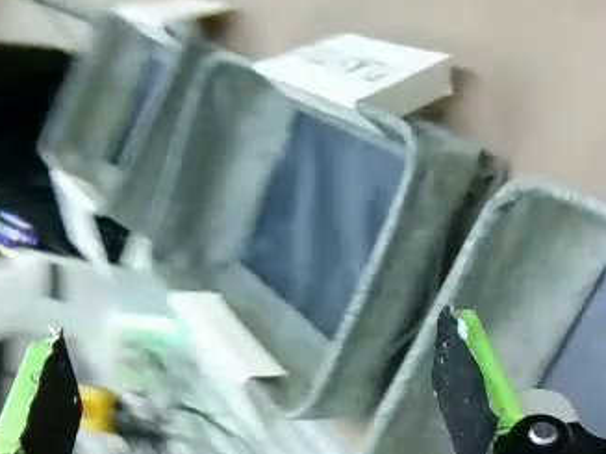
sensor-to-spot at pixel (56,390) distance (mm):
132
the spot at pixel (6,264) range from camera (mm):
845
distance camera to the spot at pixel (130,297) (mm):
927
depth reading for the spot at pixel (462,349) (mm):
134
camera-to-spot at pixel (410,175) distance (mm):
411
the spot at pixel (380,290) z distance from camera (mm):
433
